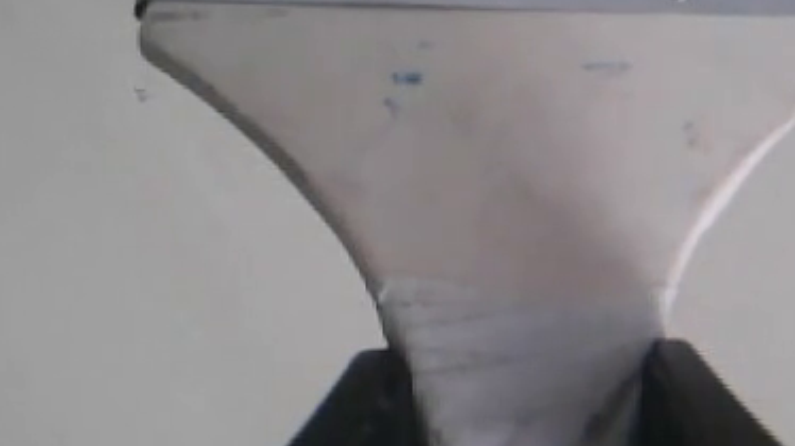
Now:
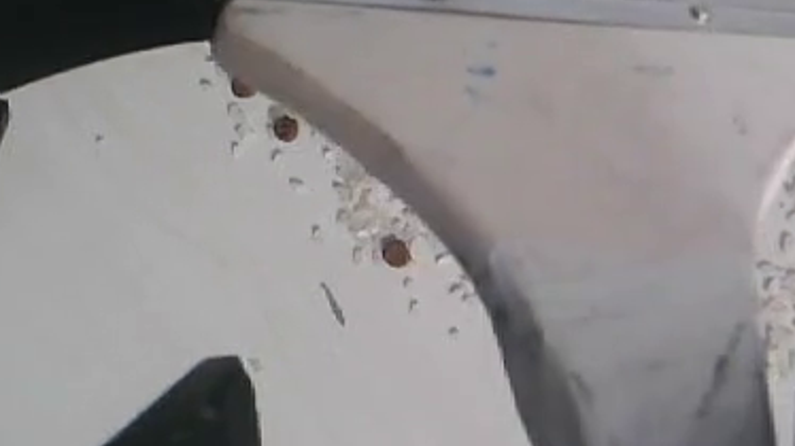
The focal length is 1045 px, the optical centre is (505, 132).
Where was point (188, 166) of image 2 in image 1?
out of view
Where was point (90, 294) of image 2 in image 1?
out of view
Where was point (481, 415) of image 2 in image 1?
hidden
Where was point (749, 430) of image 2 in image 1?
moved
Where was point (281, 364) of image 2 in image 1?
[170, 92]
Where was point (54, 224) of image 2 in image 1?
out of view
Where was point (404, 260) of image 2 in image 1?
out of view
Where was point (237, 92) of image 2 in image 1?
out of view
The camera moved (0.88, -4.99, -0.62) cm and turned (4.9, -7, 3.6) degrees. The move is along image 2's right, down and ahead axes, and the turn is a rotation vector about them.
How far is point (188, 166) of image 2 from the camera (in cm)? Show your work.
Match in image 1: out of view, so can't triangulate
Depth by eye ≈ 31.8 cm
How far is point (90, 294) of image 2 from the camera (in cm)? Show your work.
Match in image 1: out of view, so can't triangulate
Depth by eye ≈ 33.1 cm
